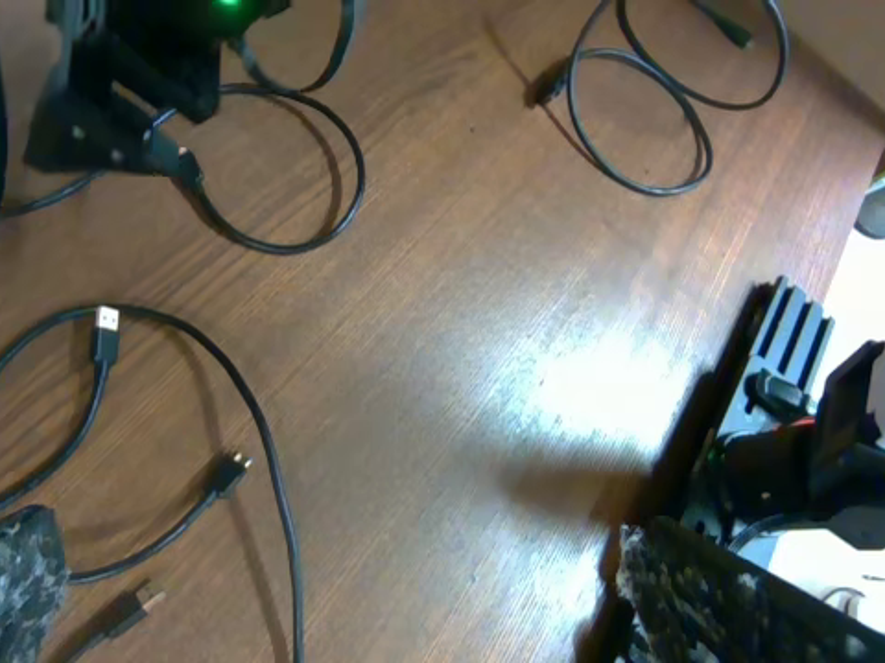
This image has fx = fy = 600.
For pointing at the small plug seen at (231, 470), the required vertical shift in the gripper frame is down.
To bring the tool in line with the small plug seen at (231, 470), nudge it left.
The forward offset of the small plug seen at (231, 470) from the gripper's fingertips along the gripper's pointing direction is 199 millimeters.
